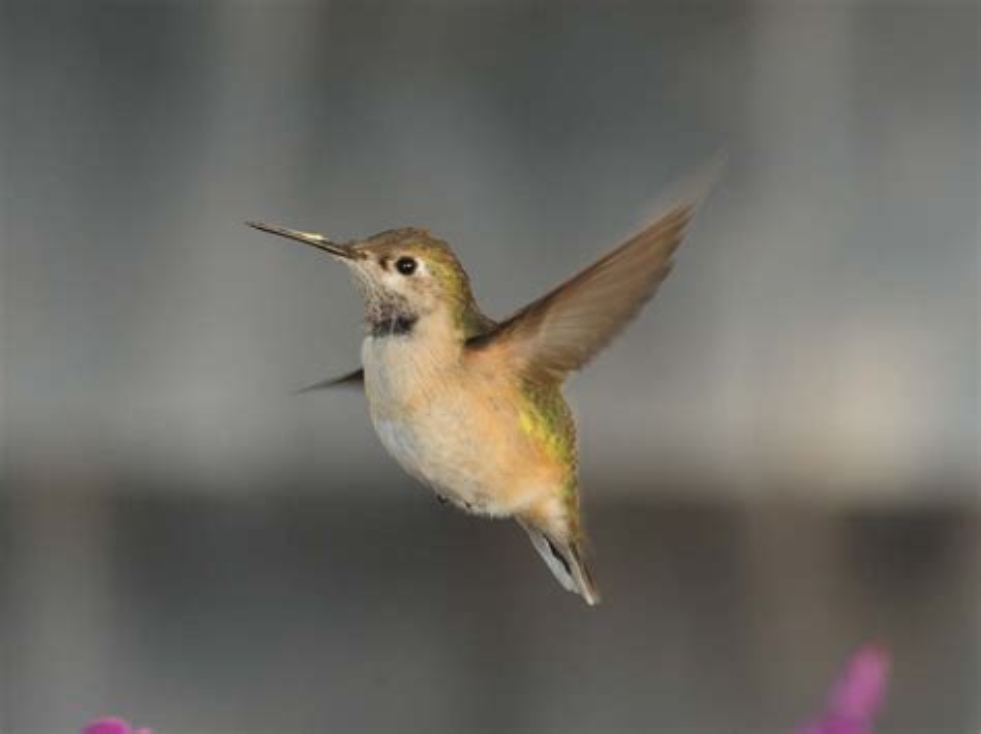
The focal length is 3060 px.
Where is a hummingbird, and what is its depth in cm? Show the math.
Pixel: (489, 375)
Endpoints: (402, 230), (597, 602)
Span in the image = sqrt((597 - 402)^2 + (602 - 230)^2) = 420 px
True span ≈ 6.5 cm
Depth = focal length * true span / span in the image = 3060 * 6.5 / 420 = 47.4 cm
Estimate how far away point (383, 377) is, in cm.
46.1
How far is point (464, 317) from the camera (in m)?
0.479
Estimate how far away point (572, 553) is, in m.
0.516
